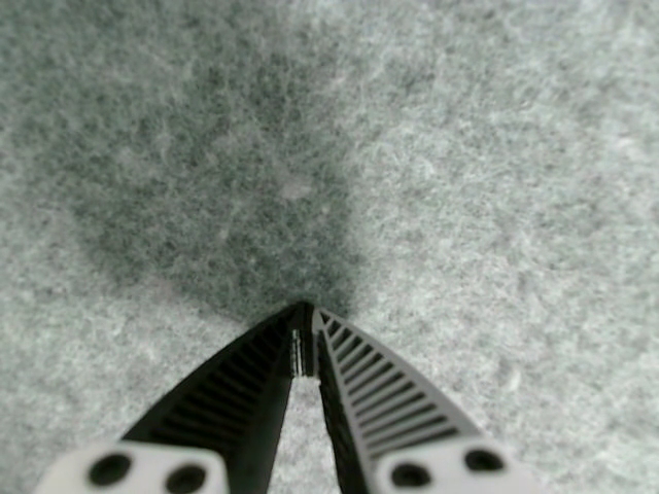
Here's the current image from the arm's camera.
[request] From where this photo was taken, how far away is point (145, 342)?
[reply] Approximately 0.120 meters.
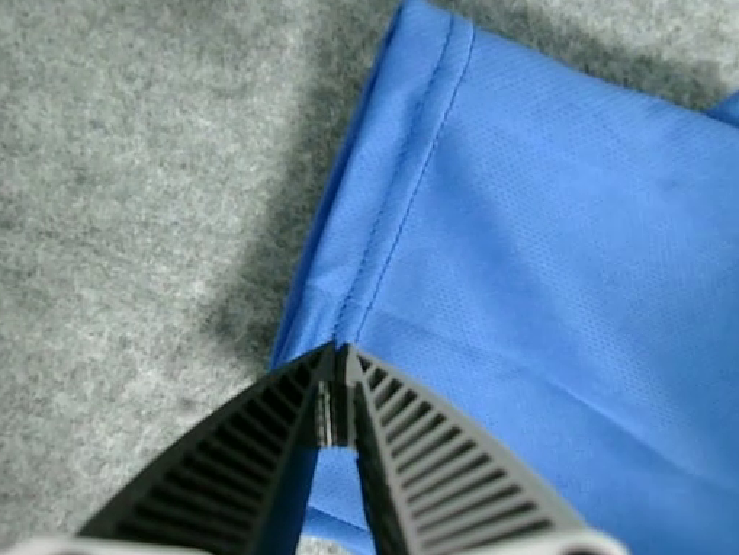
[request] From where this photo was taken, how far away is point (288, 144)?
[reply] Approximately 0.186 meters.
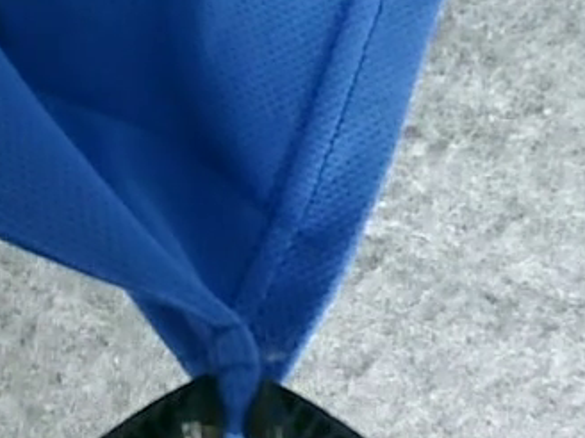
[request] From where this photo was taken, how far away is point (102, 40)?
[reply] Approximately 0.174 meters.
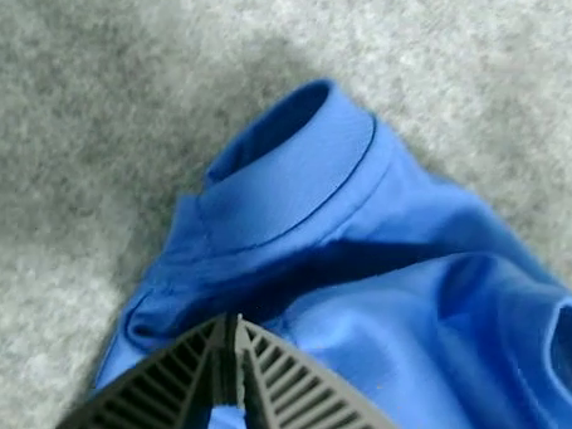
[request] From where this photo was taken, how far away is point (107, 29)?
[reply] Approximately 0.161 meters.
